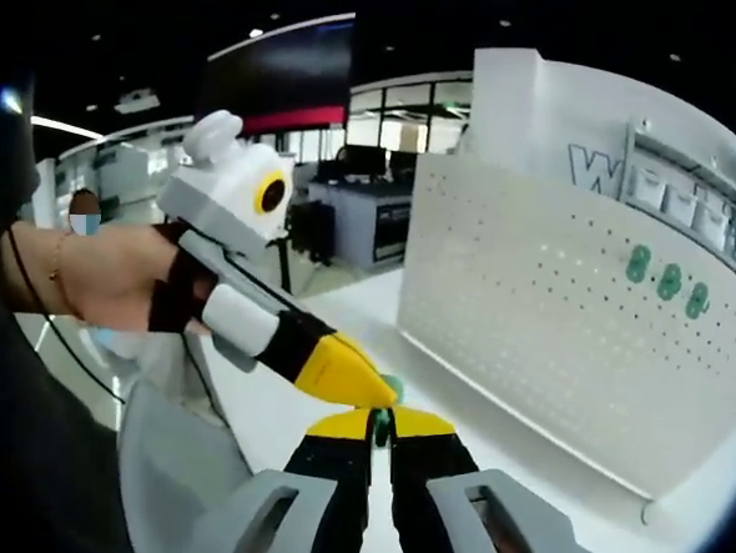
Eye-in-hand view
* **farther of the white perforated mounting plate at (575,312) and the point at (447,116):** The point at (447,116).
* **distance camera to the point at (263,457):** 285 mm.
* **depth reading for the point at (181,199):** 113 mm.
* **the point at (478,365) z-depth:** 413 mm.
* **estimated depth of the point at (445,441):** 73 mm.
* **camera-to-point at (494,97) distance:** 2019 mm.
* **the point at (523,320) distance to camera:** 330 mm.
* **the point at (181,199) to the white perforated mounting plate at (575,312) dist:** 408 mm.
